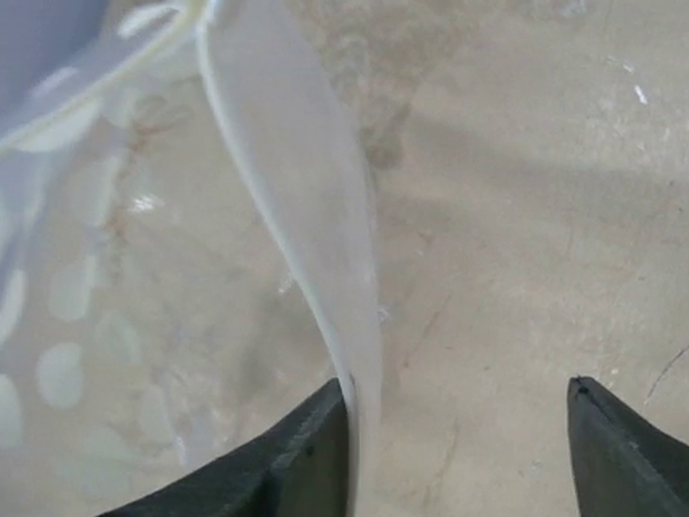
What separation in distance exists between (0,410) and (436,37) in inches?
15.59

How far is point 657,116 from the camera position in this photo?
0.273 metres

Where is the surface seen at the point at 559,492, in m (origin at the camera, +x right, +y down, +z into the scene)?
(0.087, 0.095, 0.269)

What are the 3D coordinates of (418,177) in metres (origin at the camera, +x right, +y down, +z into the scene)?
(0.037, -0.040, 0.345)

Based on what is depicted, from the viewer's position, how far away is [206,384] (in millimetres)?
413

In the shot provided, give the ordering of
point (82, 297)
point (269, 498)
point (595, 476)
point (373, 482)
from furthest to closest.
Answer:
point (82, 297) → point (373, 482) → point (595, 476) → point (269, 498)

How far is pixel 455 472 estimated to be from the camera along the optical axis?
0.989 ft

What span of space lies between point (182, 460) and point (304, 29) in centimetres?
25.6

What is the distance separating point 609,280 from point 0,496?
0.439 metres

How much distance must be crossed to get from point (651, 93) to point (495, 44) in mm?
85

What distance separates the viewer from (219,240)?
42.9 cm

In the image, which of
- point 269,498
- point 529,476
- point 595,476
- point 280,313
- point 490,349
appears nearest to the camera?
point 269,498

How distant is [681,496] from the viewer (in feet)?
0.252

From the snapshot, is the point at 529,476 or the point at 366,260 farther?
the point at 366,260

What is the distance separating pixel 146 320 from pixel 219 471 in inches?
14.71

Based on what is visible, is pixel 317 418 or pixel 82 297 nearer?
pixel 317 418

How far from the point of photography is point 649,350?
0.257m

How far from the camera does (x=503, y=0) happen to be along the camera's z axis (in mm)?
332

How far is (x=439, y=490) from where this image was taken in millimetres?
305

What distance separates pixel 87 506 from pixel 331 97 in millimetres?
295

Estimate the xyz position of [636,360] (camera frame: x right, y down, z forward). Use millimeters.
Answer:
(115, 40, 259)

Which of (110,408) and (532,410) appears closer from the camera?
(532,410)

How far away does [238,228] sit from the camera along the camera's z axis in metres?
0.420
